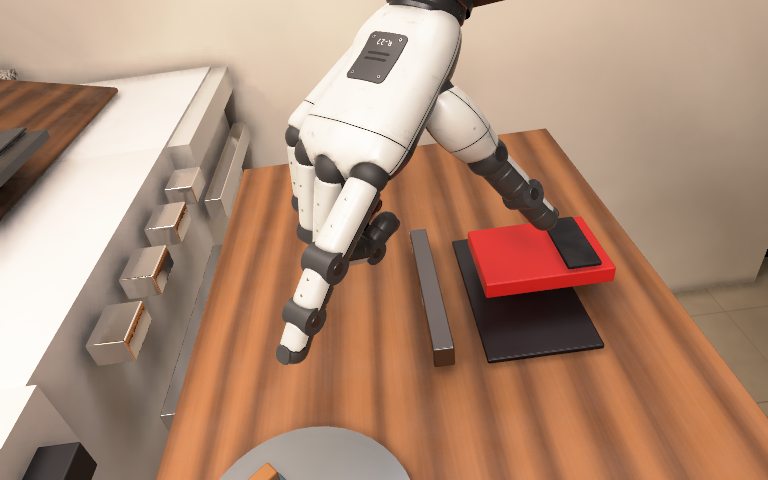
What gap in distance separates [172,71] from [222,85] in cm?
14.4

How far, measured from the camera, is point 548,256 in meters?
0.53

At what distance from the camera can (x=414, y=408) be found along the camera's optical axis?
0.47m

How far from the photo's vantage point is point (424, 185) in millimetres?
769

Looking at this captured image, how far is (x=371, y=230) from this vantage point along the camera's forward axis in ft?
1.38

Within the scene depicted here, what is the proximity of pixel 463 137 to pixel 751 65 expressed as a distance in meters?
1.18

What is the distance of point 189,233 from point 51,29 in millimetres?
560

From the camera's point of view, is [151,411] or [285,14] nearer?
[151,411]

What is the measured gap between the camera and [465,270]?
60.0 centimetres

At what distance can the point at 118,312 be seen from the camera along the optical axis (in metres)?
0.56

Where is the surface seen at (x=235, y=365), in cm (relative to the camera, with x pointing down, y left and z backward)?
(12.5, 14.8, -53.2)

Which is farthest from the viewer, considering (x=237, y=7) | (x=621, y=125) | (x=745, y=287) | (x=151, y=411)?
(x=745, y=287)

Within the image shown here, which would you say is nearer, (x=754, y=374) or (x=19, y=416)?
(x=19, y=416)

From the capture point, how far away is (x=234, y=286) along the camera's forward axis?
0.63 metres

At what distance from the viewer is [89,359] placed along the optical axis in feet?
1.78

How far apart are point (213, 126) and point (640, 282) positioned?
74.4 centimetres

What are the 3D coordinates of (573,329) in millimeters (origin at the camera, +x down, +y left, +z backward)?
(86, -182, -513)

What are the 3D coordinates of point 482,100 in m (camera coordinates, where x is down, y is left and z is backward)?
(-0.316, -0.223, -1.205)

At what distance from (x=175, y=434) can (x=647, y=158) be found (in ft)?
4.12

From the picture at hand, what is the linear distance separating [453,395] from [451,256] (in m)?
0.20

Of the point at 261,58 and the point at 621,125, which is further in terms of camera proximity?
the point at 621,125

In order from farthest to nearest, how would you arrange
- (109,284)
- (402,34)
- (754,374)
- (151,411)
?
(754,374) → (151,411) → (109,284) → (402,34)

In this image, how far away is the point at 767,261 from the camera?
5.490 ft
